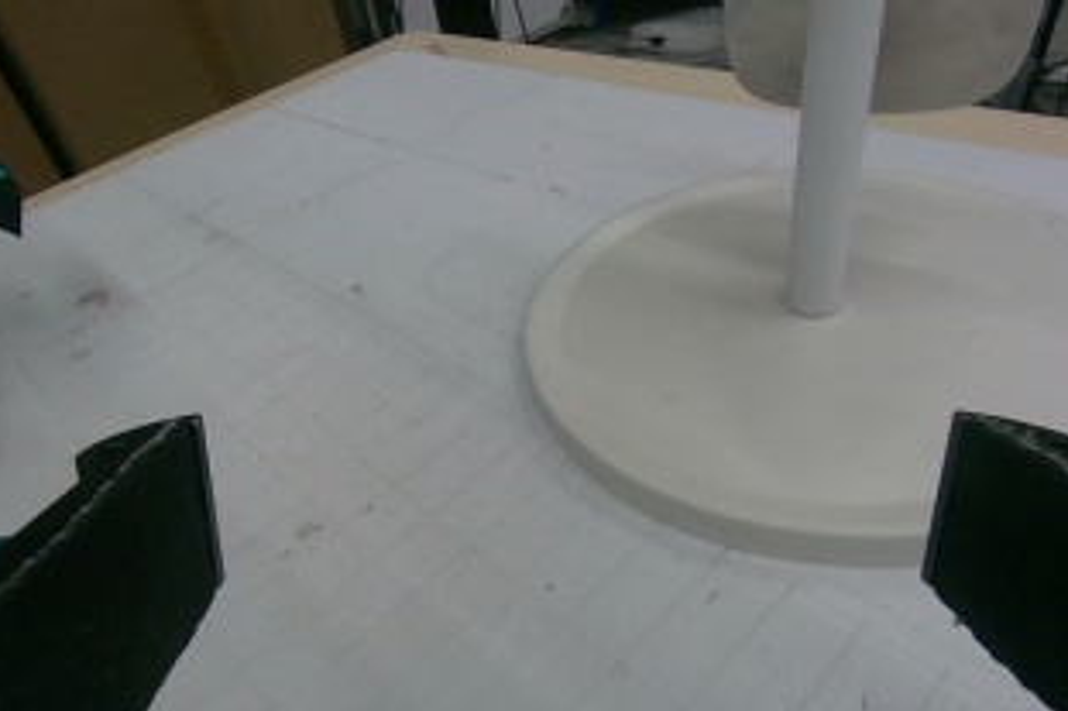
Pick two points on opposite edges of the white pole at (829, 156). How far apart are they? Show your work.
True span ≈ 1.8 cm
Endpoints: (798, 152), (859, 161)
Span in the image = √((859 - 798)² + (161 - 152)²) = 62 px
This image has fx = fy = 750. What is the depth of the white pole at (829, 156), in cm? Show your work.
Depth = focal length · true span / span in the image = 750 · 1.8 / 62 = 21.8 cm
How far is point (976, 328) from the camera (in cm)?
24.0
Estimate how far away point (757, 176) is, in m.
0.337
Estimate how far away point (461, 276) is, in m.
0.343
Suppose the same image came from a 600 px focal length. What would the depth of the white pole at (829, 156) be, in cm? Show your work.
Depth = focal length · true span / span in the image = 600 · 1.8 / 62 = 17.4 cm
